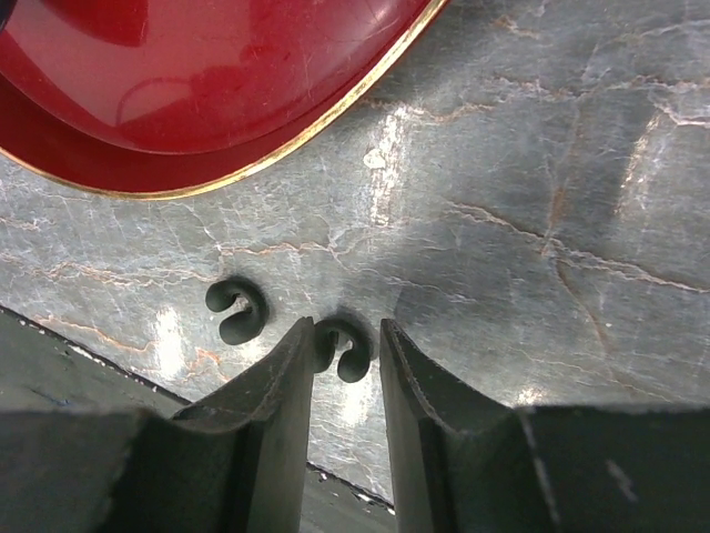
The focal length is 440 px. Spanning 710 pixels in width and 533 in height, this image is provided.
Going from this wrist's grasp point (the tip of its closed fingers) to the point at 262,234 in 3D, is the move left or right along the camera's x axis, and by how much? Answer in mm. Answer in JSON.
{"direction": "left", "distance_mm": 32}

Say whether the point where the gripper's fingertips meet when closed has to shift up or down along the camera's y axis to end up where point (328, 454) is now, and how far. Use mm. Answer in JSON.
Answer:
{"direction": "down", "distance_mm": 65}

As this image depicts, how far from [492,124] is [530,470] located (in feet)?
0.326

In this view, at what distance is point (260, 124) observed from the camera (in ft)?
0.458

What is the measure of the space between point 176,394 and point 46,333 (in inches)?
4.25

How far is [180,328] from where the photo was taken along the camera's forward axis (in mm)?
209

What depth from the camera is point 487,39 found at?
10.7cm

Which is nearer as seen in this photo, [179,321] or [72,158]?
[72,158]

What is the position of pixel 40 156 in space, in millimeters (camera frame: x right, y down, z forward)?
(-119, -43, 164)

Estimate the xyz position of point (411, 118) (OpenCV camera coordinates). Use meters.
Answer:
(0.016, -0.042, 0.122)

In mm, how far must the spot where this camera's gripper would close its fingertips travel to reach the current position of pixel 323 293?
19

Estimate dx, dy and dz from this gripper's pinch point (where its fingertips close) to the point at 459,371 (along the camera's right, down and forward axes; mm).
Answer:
(39, 15, 1)

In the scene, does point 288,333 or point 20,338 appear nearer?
point 288,333

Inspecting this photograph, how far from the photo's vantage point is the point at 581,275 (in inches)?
4.71

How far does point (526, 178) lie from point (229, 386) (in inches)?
3.57

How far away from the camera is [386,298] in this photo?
0.150 meters

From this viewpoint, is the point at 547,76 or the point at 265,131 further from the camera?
the point at 265,131

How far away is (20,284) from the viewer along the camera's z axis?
26.2 centimetres

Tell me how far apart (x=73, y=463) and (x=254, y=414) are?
0.042 m

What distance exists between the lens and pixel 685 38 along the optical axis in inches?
3.59

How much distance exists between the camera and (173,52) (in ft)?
0.469

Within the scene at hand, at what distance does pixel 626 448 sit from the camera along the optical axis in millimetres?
32

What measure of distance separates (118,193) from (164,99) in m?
0.037

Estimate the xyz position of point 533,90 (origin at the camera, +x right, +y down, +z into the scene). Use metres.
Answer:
(0.045, -0.044, 0.107)

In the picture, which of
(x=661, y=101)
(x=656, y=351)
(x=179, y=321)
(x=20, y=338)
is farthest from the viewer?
(x=20, y=338)

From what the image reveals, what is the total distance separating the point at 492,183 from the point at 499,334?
49 mm

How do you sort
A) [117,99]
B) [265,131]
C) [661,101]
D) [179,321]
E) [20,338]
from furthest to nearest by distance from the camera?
[20,338]
[179,321]
[117,99]
[265,131]
[661,101]
